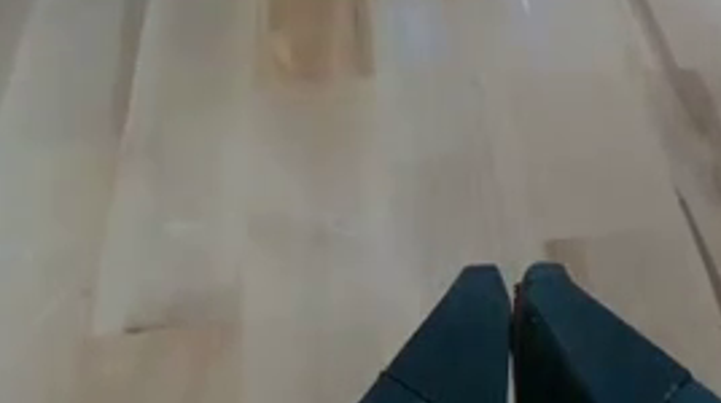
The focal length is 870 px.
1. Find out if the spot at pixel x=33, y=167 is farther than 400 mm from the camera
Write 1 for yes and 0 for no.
0
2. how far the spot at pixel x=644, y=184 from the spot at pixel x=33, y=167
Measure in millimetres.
approx 198 mm
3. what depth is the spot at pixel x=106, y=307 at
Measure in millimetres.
Roughly 261 mm.
